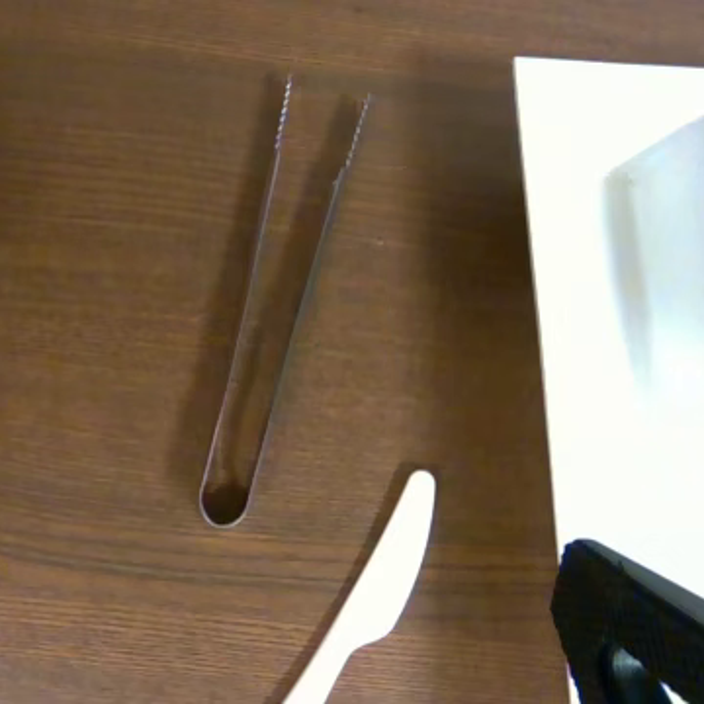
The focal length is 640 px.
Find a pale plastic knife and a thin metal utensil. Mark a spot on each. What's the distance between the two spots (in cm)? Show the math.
Pale plastic knife: at (372, 607), depth ≈ 27.4 cm
Thin metal utensil: at (233, 515), depth ≈ 28.4 cm
Difference in the image plane ≈ 7.1 cm
Depth difference = 28.4 − 27.4 = 1.0 cm
Distance = √(difference in the image plane² + depth difference²) = √(7.1² + 1.0²) = 7.2 cm
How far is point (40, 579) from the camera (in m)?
0.27
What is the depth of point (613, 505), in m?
0.28
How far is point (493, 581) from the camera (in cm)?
28.0
